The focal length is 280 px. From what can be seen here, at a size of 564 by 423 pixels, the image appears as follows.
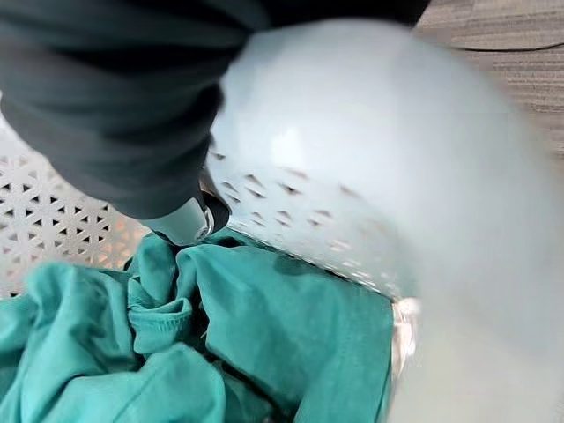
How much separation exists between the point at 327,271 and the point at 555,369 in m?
0.09

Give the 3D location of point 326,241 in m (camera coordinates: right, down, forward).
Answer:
(0.021, 0.006, 0.100)

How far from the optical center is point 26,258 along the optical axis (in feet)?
0.57

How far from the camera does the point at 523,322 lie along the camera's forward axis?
0.07m

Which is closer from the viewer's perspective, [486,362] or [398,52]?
[398,52]

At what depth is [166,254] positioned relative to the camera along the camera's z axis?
154 millimetres

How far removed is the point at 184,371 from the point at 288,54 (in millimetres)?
124

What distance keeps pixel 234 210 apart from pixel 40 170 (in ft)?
0.43

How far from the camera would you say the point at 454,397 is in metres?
0.09

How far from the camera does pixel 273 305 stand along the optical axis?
0.14 m

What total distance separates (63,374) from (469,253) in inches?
6.21

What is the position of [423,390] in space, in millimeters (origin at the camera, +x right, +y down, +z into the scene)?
(58, 63, 106)

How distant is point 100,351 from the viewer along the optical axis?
0.437 feet

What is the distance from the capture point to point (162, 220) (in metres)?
0.09

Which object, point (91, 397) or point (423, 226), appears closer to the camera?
point (423, 226)

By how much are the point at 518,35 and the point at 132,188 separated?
0.80 metres

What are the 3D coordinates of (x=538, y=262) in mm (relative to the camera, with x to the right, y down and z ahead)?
(59, 8, 60)

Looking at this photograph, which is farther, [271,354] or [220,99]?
[271,354]

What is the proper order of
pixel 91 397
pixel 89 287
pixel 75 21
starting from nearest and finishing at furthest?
1. pixel 75 21
2. pixel 91 397
3. pixel 89 287

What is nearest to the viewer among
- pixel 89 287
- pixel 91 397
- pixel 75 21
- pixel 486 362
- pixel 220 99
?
pixel 75 21

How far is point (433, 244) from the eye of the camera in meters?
0.07

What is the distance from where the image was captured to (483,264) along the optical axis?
0.07 metres

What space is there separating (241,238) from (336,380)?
8.1cm
